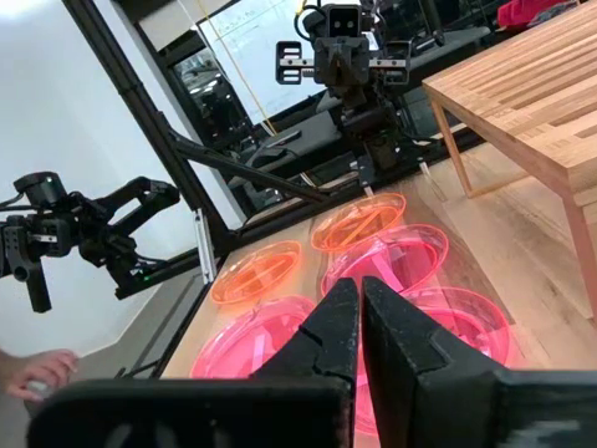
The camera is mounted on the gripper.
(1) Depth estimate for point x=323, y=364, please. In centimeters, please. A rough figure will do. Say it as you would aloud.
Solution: Six centimetres
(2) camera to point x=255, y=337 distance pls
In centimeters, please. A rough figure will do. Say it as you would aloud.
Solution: Forty-eight centimetres
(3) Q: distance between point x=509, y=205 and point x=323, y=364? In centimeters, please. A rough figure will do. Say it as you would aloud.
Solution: Forty-eight centimetres
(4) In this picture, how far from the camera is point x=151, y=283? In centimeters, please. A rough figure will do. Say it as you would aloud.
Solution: Eighty-six centimetres
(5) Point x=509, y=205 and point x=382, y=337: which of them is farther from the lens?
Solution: Point x=509, y=205
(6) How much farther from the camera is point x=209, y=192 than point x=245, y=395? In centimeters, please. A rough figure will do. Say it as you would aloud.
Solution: Seventy-seven centimetres
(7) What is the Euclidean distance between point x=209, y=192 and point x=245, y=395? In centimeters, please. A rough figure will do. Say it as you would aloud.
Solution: Eighty centimetres
